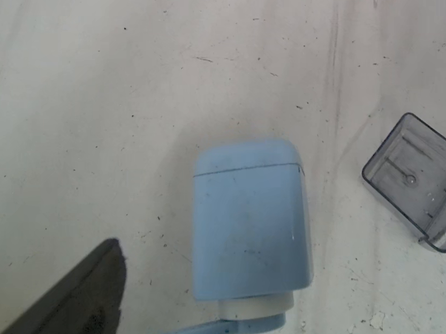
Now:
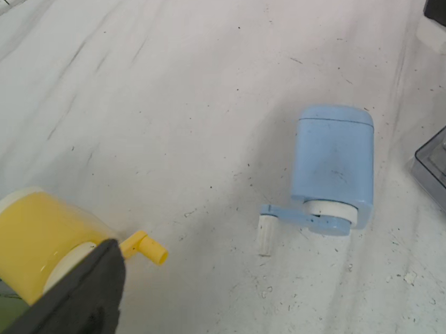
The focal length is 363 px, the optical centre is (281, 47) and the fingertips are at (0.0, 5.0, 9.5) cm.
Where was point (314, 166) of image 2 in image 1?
[219, 249]
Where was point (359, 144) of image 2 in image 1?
[279, 198]
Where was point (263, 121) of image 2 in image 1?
[171, 152]
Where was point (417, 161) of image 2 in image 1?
[368, 171]
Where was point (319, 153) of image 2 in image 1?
[225, 228]
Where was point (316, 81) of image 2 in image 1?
[232, 82]
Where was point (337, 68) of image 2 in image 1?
[256, 59]
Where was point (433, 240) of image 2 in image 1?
[399, 263]
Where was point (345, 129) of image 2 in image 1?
[257, 180]
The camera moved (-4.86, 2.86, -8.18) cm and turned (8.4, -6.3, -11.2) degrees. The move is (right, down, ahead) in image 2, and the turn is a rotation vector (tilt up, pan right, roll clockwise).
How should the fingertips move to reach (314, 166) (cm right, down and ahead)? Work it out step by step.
Same point in image 1: (219, 249)
Lens distortion: small
With the camera's turn undone = (219, 249) rotated by (-8.4, 6.3, 11.2) degrees = (209, 306)
Shift in y = 306 - 166 = 140 px
Pixels from centre = 306 - 47 = 259 px
Depth = (focal length * move down - pixels from centre * move ahead) / shift = (363 * 2.86 - 259 * (-8.18)) / 140 = (1038.18 - (-2118.62)) / 140 = 3156.8 / 140 = 22.5 cm
Right of the camera ≈ 2.0 cm
Down from the camera ≈ 6.9 cm
From the fingertips = (right, down, depth) - fingertips = (2.0, 6.9, 22.5) - (0.0, 5.0, 9.5) = (2.0, 1.9, 13.0) cm
Between the fingers? no
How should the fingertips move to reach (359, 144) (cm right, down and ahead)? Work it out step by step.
Same point in image 1: (279, 198)
Lens distortion: small
With the camera's turn undone = (279, 198) rotated by (-8.4, 6.3, 11.2) degrees = (283, 265)
Shift in y = 265 - 144 = 121 px
Pixels from centre = 265 - 47 = 218 px
Depth = (focal length * move down - pixels from centre * move ahead) / shift = (363 * 2.86 - 218 * (-8.18)) / 121 = (1038.18 - (-1783.24)) / 121 = 2821.42 / 121 = 23.3 cm
Right of the camera ≈ 5.0 cm
Down from the camera ≈ 5.8 cm
From the fingertips = (right, down, depth) - fingertips = (5.0, 5.8, 23.3) - (0.0, 5.0, 9.5) = (5.0, 0.8, 13.8) cm
Between the fingers? no
